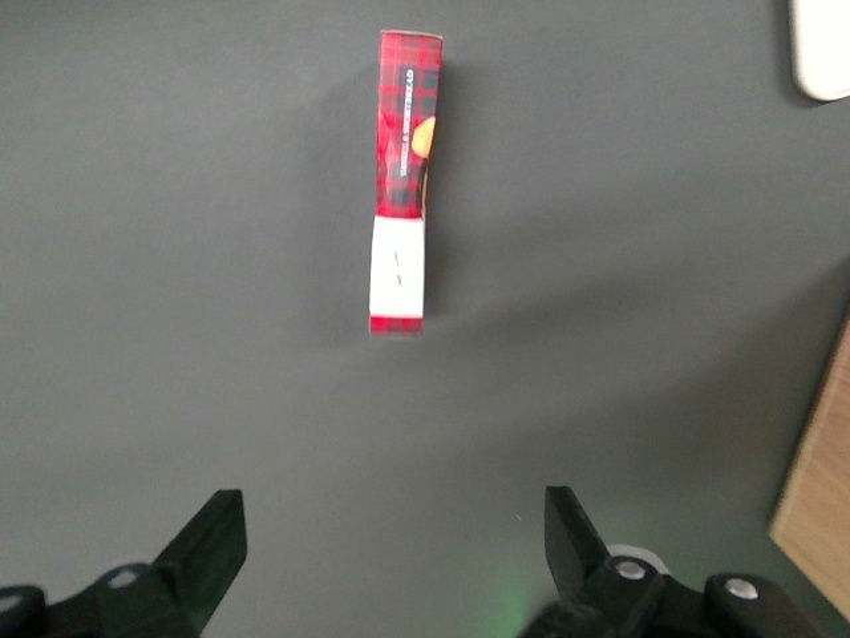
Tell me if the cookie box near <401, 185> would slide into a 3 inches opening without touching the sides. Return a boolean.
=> true
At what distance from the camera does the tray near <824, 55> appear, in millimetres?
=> 438 millimetres
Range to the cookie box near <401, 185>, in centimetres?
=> 36.2 centimetres
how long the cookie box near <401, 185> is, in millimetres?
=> 206 millimetres
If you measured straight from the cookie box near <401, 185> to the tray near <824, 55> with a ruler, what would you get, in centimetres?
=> 38.6 centimetres
